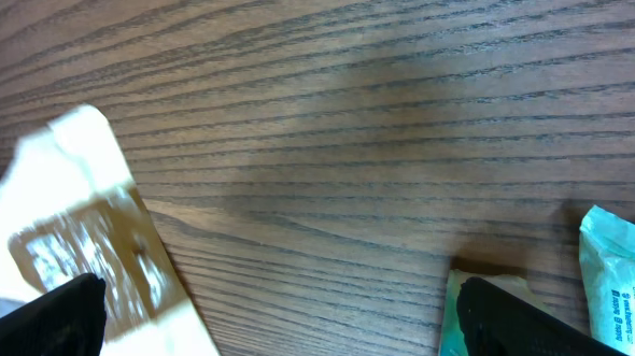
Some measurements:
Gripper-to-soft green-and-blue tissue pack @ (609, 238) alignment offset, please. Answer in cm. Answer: Move 9.3 centimeters right and 1.0 centimeters up to align with the soft green-and-blue tissue pack @ (609, 238).
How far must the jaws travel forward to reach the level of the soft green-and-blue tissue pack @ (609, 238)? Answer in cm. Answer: Around 1.2 centimeters to go.
